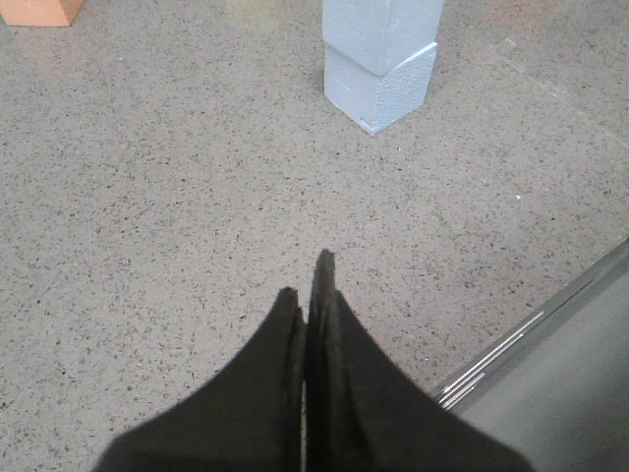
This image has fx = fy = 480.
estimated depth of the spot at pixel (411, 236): 0.331 m
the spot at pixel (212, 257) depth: 0.322 m
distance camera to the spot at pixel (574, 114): 0.398 m
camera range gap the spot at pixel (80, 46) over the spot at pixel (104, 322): 0.155 m
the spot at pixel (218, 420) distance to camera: 0.061 m
